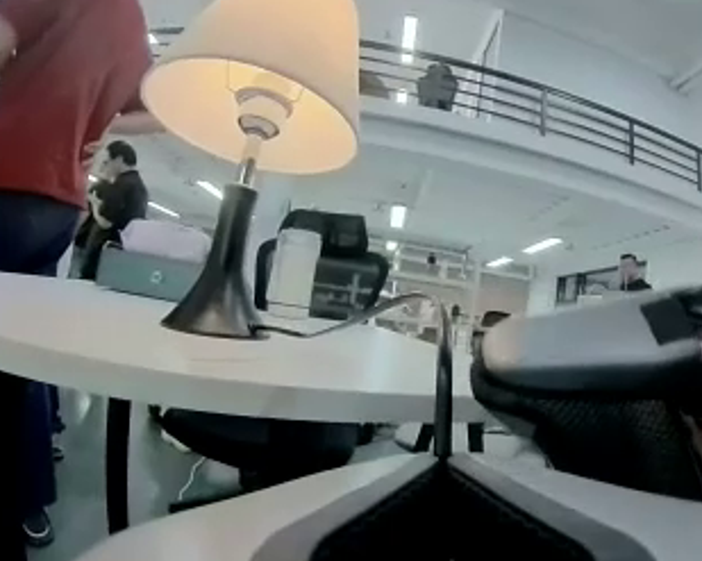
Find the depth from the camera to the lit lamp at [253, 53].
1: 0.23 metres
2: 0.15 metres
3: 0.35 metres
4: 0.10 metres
1
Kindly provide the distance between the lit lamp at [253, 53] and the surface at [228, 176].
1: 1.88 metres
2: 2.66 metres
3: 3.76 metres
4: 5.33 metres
4
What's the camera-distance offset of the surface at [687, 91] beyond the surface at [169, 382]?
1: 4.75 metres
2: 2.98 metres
2
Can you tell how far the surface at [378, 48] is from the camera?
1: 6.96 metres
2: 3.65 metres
2
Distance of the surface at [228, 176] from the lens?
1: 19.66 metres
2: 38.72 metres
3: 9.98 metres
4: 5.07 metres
4
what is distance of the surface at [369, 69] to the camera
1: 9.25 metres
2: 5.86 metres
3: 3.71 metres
3
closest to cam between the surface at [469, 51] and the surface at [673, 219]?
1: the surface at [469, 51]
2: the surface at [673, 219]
2
